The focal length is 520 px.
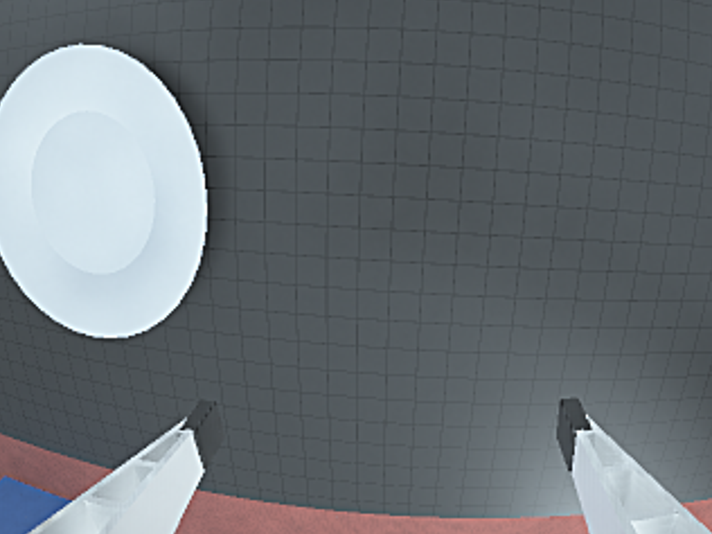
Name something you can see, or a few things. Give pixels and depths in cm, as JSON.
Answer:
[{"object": "plate", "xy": [95, 192], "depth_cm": 27.8}]

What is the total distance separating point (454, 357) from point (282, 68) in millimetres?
180

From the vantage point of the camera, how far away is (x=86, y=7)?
9.83 inches

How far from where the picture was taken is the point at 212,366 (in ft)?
1.002

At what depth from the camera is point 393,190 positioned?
25.8cm

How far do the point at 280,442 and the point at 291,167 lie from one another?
0.172 meters

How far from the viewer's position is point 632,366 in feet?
0.889

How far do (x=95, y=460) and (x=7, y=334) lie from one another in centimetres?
11.5

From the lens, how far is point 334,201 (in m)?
0.264

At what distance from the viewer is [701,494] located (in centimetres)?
29.6

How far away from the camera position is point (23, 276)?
293mm

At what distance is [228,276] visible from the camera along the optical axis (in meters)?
0.285

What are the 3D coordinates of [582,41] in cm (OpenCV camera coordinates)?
(11.1, -11.2, 22.2)

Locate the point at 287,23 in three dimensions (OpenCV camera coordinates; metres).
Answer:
(-0.038, -0.122, 0.240)
